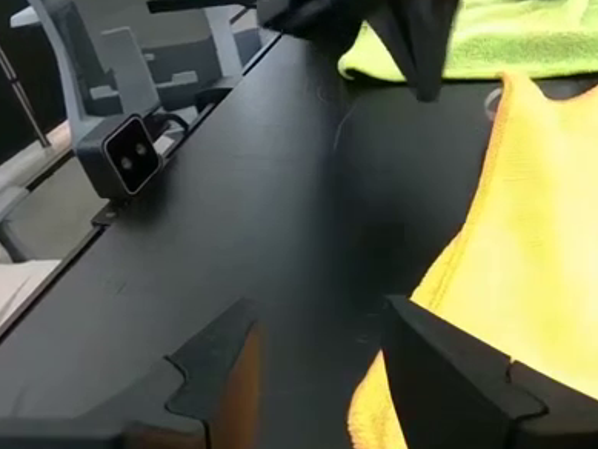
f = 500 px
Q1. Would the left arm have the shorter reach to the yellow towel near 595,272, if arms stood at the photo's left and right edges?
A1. no

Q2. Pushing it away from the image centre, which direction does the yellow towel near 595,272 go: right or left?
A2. right

